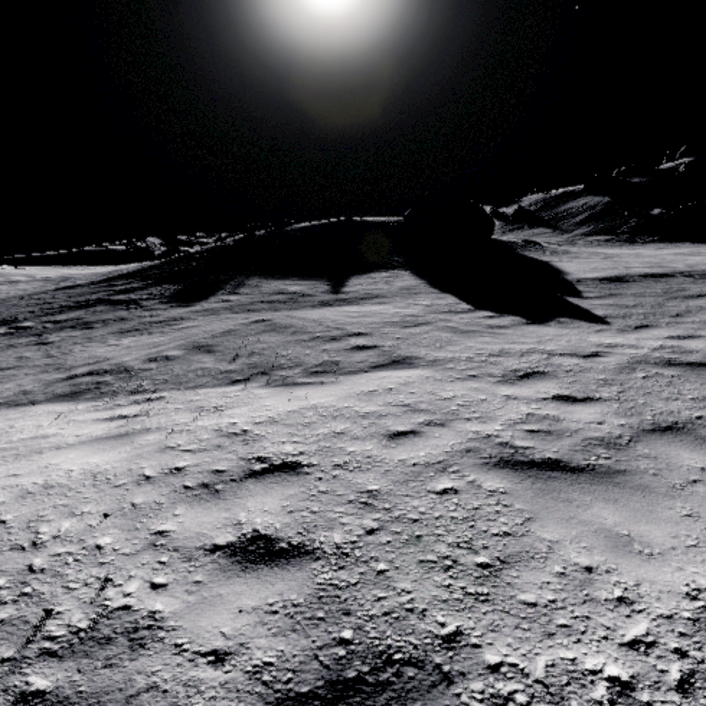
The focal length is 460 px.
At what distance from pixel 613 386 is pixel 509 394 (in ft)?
4.63

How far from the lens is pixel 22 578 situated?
3067 mm

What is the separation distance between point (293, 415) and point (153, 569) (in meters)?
2.51

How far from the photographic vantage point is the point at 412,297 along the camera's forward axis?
14744mm

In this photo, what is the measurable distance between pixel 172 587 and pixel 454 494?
2.02 metres

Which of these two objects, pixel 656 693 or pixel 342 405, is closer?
pixel 656 693

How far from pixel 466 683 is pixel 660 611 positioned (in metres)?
1.18

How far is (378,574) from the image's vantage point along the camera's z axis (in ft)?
9.53

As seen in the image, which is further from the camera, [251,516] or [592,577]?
[251,516]

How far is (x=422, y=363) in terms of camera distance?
7.56 meters

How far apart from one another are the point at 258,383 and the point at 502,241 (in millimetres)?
25185

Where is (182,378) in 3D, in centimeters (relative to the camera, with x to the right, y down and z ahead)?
(-304, 42, 867)

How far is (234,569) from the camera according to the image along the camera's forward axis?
119 inches

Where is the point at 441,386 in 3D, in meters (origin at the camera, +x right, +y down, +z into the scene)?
(1.23, 0.45, 6.25)

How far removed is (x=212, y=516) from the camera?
3.57 metres

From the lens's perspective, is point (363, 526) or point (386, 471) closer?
point (363, 526)

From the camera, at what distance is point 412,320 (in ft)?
36.4

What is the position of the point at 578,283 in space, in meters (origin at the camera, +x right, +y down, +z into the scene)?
(7.51, -2.33, 14.61)

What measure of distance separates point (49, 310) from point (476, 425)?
20.7m

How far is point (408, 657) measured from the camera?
7.74 ft

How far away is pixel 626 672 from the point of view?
2.18 meters

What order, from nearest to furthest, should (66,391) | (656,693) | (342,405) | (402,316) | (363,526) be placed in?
(656,693) < (363,526) < (342,405) < (66,391) < (402,316)

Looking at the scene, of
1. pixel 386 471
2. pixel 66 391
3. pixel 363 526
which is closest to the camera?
pixel 363 526
